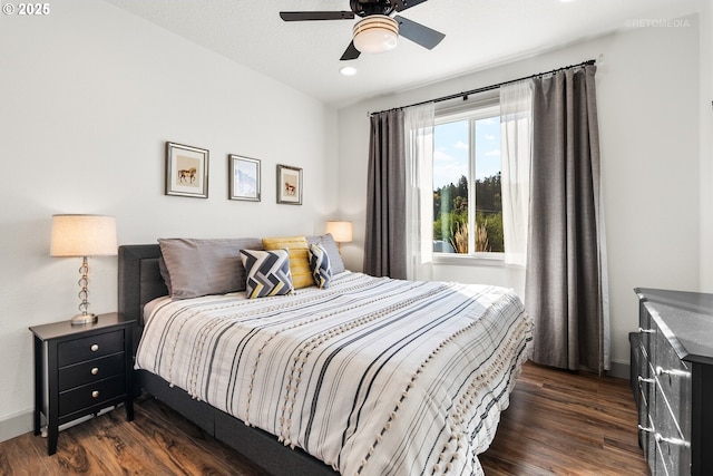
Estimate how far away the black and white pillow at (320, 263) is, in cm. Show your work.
Edge pixels: (317, 243), (324, 289)
True size ~ 38.3 cm
Size in the image = sqrt((324 - 317)**2 + (289 - 243)**2) = 47 px
Focal length ~ 340 px
Depth = focal length * true size / size in the image = 340 * 38.3 / 47 = 277.1 cm
